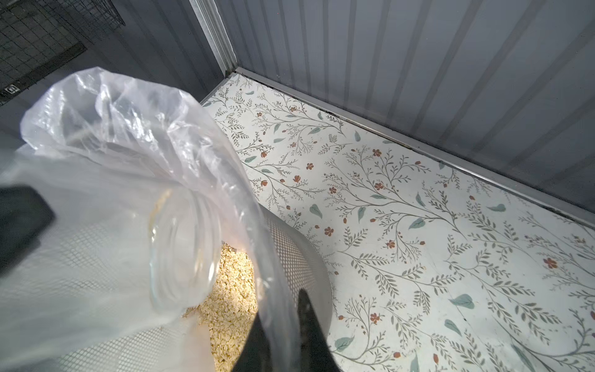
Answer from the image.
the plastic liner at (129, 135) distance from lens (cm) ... 14.1
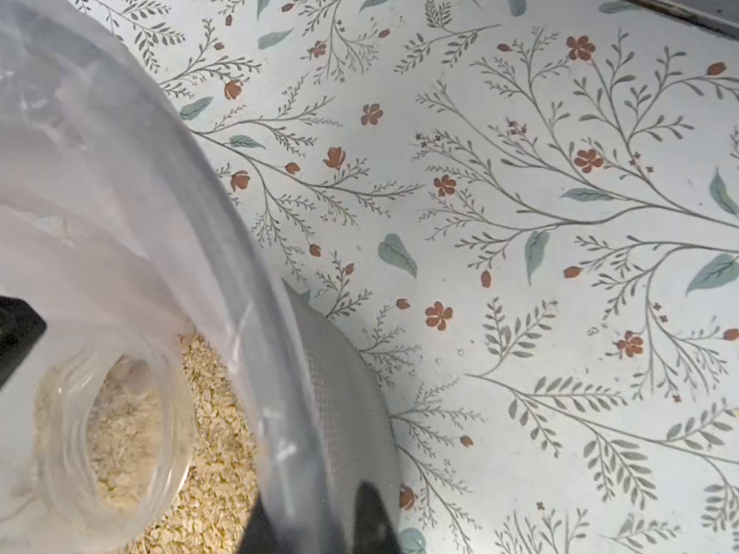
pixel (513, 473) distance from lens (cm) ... 34.2
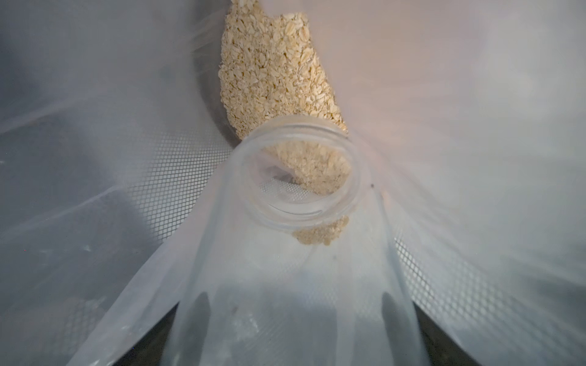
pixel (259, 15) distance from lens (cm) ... 14.9
